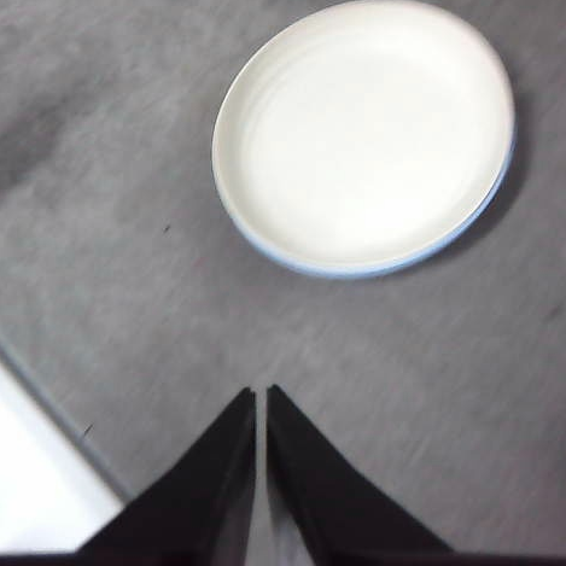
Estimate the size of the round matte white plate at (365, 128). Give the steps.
True size ≈ 20.2 cm
Edge pixels: (225, 207), (502, 69)
Size in the image = sqrt((502 - 225)^2 + (207 - 69)^2) = 309 px
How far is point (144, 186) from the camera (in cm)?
45.1
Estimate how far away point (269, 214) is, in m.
0.391
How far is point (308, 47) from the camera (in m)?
0.426
